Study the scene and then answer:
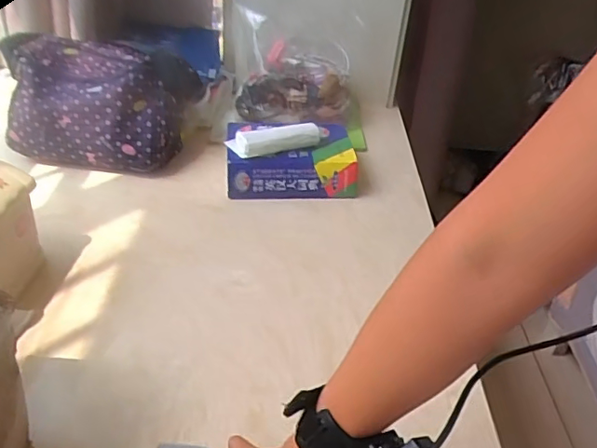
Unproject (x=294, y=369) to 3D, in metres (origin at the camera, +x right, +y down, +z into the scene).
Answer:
(-0.004, 0.164, 0.623)

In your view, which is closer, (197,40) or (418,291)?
(418,291)

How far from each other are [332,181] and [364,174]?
98 mm

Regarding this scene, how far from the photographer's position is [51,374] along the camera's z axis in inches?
23.43

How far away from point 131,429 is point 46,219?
1.329 ft

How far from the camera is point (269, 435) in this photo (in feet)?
1.817

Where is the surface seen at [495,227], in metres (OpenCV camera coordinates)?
(0.101, 0.002, 0.278)

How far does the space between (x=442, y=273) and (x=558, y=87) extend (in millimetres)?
1566

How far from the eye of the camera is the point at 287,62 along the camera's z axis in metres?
1.160

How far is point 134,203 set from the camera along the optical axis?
0.875 metres

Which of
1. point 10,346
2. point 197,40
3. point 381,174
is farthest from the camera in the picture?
point 197,40

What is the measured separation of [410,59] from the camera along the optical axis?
1351 millimetres

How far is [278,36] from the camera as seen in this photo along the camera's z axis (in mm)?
1096

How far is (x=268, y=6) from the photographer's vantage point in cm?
105.0

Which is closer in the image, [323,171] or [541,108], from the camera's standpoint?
[323,171]

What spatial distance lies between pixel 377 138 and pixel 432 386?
814 millimetres

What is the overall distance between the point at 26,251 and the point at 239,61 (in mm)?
724

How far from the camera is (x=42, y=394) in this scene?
0.571 m

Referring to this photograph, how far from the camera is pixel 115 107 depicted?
2.929 feet

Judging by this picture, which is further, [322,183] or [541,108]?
[541,108]

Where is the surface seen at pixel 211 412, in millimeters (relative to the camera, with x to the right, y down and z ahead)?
(-89, 194, 570)

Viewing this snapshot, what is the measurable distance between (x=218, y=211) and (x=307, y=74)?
37.0 centimetres

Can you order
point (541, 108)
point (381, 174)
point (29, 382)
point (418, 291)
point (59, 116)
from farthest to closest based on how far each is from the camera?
point (541, 108) → point (381, 174) → point (59, 116) → point (29, 382) → point (418, 291)
